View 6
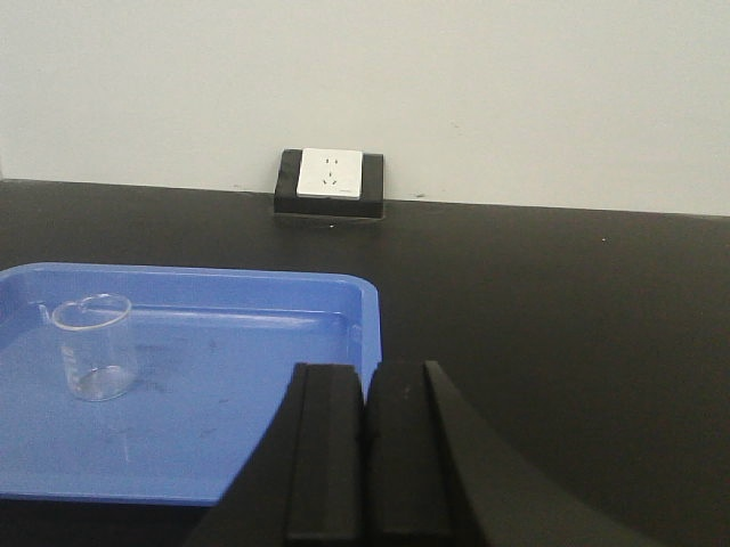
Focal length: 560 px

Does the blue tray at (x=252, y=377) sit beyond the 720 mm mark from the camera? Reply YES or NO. NO.
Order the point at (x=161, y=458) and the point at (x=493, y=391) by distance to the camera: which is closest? The point at (x=161, y=458).
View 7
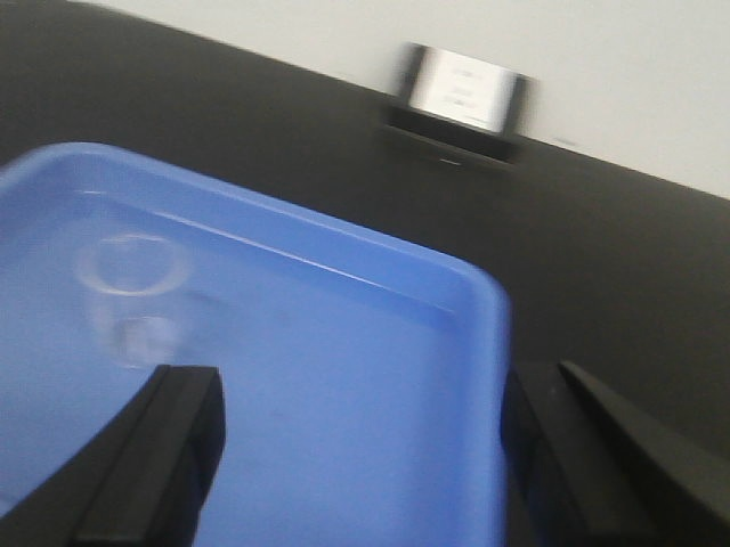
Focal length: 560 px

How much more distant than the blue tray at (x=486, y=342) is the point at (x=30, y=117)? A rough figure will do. About 136 mm.
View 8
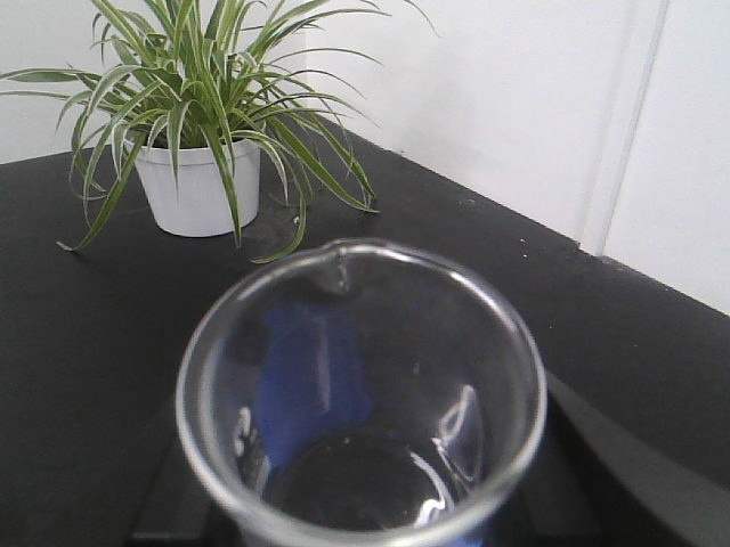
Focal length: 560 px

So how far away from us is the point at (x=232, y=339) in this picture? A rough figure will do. About 107 mm.
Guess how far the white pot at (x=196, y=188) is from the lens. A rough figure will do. About 719 mm.
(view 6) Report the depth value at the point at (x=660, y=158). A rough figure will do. About 809 mm.
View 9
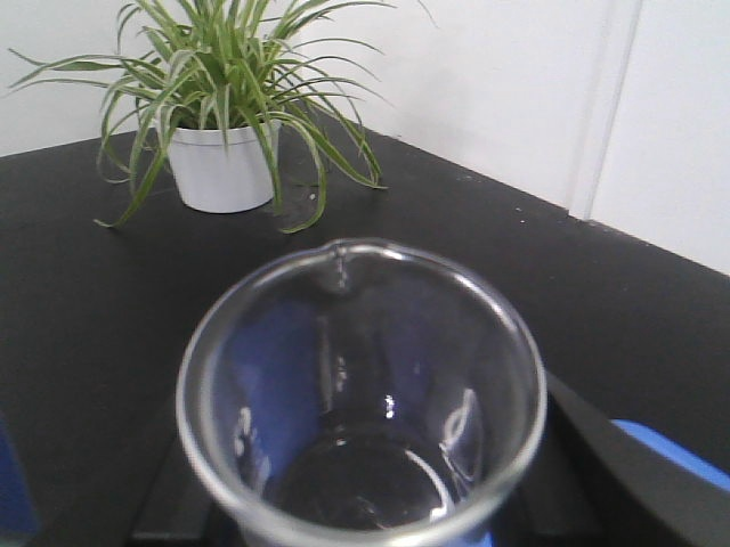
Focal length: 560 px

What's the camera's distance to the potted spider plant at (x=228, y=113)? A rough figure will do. About 676 mm.
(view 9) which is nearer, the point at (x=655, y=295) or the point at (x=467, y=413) The point at (x=467, y=413).
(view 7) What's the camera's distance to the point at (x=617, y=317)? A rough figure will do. About 464 mm.
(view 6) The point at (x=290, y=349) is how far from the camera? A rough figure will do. About 469 mm.
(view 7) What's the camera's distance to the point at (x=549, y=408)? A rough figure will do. About 95 mm.
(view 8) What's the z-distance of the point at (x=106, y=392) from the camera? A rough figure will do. About 528 mm.
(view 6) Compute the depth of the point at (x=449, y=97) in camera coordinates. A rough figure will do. About 787 mm.
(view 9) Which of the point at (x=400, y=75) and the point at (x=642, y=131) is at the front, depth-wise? The point at (x=642, y=131).
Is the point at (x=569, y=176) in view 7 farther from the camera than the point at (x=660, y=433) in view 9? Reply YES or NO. YES.
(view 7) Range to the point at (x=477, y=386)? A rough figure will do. About 329 mm.
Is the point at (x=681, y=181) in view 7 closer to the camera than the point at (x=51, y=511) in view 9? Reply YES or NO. NO.
